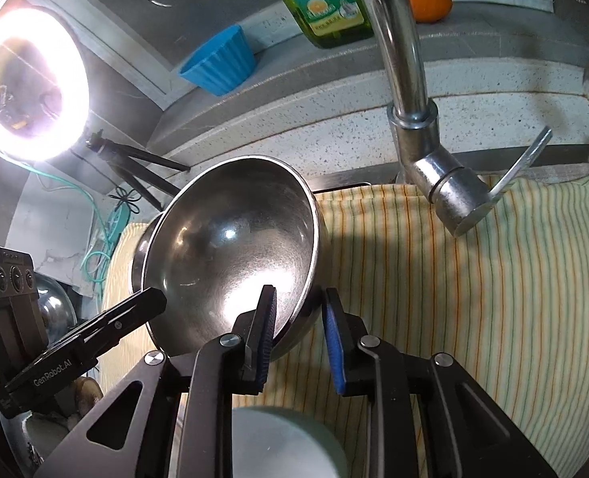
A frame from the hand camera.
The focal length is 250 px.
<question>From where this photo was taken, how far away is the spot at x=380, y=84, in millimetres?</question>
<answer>Estimated at 237 mm.</answer>
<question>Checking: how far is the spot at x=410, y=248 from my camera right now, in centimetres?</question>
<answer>Around 16.8 cm.</answer>
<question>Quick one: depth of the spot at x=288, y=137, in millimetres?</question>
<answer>324 mm, roughly.</answer>
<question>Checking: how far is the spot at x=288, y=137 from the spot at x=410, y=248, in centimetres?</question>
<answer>23.5 cm</answer>
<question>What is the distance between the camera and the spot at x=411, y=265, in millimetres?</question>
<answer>Estimated at 164 mm.</answer>
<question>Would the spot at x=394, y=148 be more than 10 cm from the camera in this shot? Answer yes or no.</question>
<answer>Yes.</answer>
